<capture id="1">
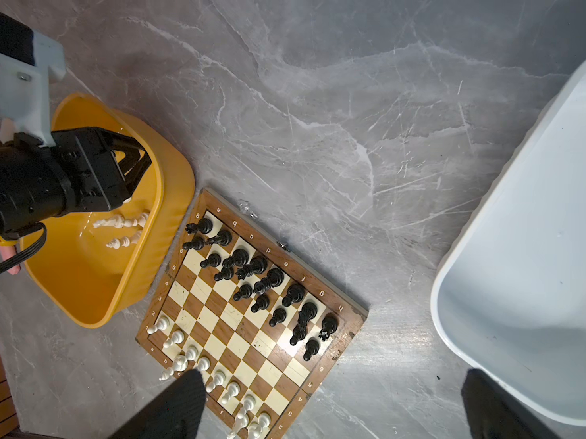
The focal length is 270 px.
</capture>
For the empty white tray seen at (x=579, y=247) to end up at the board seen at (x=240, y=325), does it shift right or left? Left.
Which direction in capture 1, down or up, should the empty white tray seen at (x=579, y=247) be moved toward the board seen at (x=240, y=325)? Down.
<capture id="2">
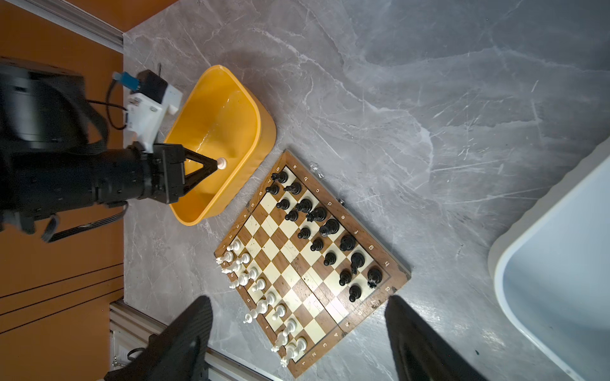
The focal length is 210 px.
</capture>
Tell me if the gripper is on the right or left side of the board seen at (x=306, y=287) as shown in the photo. Left.
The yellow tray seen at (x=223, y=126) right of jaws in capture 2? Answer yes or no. No.
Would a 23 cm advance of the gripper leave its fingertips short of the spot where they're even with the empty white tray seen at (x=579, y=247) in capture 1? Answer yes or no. No.
